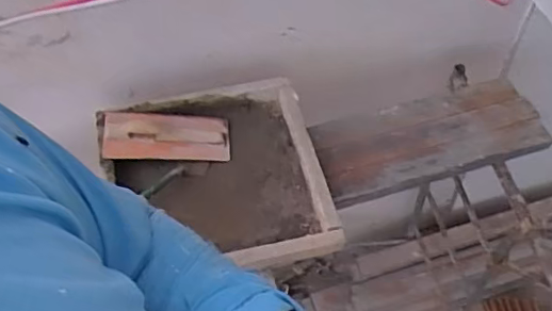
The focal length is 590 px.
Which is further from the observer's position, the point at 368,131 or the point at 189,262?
the point at 368,131

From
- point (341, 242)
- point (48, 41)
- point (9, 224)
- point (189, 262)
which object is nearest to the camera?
point (9, 224)

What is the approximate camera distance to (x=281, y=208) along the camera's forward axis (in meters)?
1.705

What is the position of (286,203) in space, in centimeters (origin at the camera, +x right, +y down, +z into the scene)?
(2.9, 14.0, 170.7)

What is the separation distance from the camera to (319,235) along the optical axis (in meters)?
1.582

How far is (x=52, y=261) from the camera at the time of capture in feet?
0.850

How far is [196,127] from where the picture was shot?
5.890 feet

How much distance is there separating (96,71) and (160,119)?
11.46 inches

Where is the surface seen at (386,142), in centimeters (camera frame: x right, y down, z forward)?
(34.6, -4.2, 185.7)

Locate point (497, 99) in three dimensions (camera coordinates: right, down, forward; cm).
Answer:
(75.7, -19.2, 202.8)

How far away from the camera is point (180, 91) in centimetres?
197.1

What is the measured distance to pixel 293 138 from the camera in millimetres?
1820

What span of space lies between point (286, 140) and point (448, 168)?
0.534 meters

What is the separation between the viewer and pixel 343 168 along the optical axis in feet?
6.002

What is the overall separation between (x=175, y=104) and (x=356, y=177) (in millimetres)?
610

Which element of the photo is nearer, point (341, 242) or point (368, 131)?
point (341, 242)

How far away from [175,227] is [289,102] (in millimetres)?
1419

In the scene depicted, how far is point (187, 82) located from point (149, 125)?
11.29 inches

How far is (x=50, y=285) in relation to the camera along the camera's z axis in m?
0.246

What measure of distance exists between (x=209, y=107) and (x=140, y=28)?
319 millimetres

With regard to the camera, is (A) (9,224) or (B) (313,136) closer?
(A) (9,224)

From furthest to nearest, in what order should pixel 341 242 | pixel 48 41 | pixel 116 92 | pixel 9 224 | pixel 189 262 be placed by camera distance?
pixel 116 92
pixel 48 41
pixel 341 242
pixel 189 262
pixel 9 224

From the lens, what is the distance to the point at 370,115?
6.490 feet
